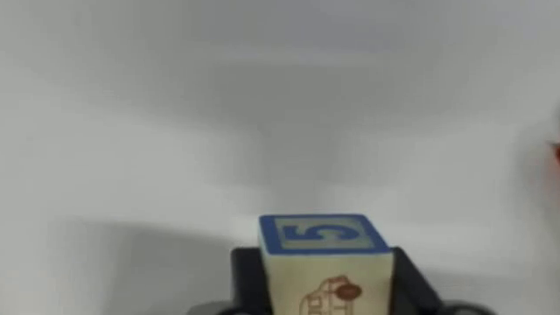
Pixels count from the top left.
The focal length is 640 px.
(1) For this image, is the camera closer to point (294, 7) or not, when compared with the cube at (332, 314)?
1. No 2. Yes
Solution: 1
(2) Not the pixel distance, the real one: how far is the white tabletop at (9, 61) from the cube at (332, 314)?
1. 60 mm 2. 29 mm 3. 122 mm
Solution: 3
(3) Point (23, 130) — depth?
1. 377 mm 2. 194 mm
Solution: 2
(4) From the camera's viewpoint, is point (393, 290) closer in than point (248, 138)?
1. Yes 2. No
Solution: 1
(5) what is distance of the white tabletop at (9, 61) to the camera
1. 118 mm 2. 190 mm 3. 307 mm 4. 73 mm
Solution: 2
